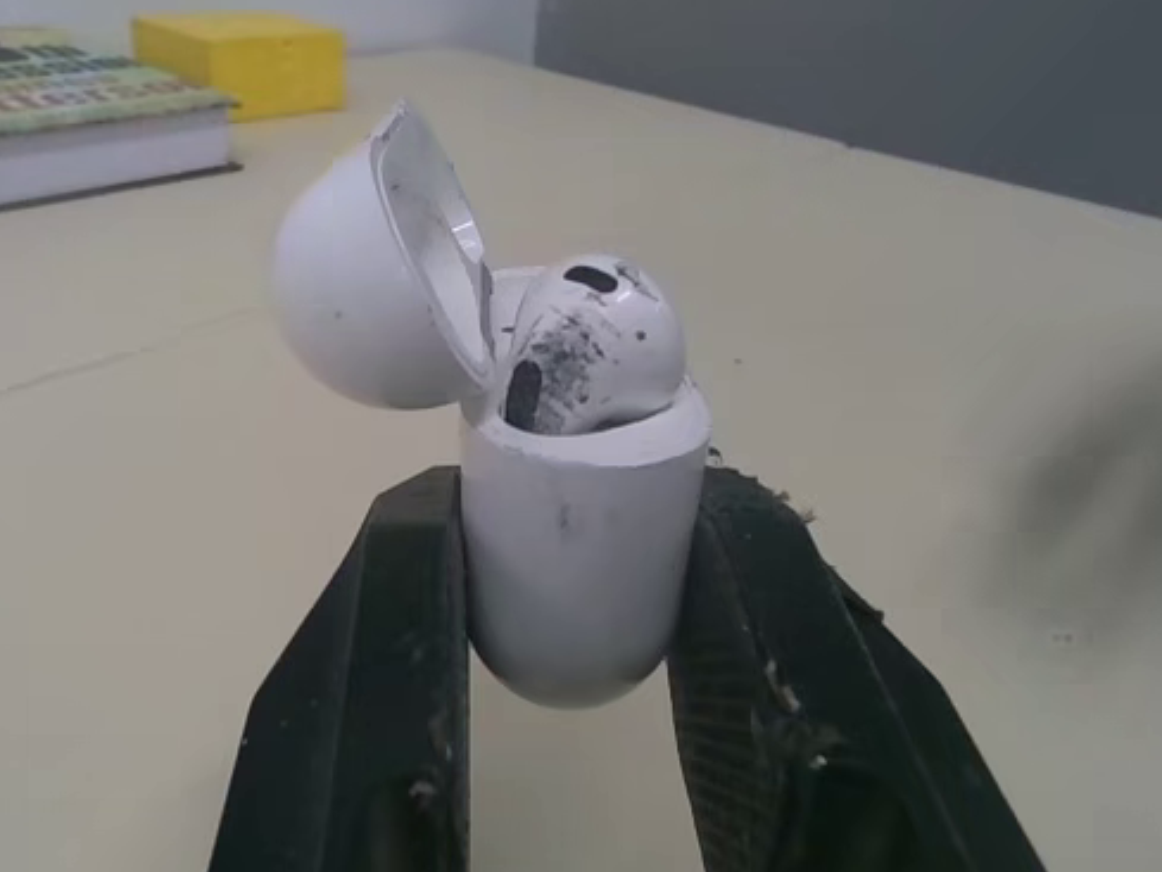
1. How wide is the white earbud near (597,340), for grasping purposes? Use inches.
Around 0.5in.
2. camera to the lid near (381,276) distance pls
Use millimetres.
Around 68mm.
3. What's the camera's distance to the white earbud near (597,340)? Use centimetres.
Around 7.2cm.
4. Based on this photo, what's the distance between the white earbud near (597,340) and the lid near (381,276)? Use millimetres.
Around 17mm.
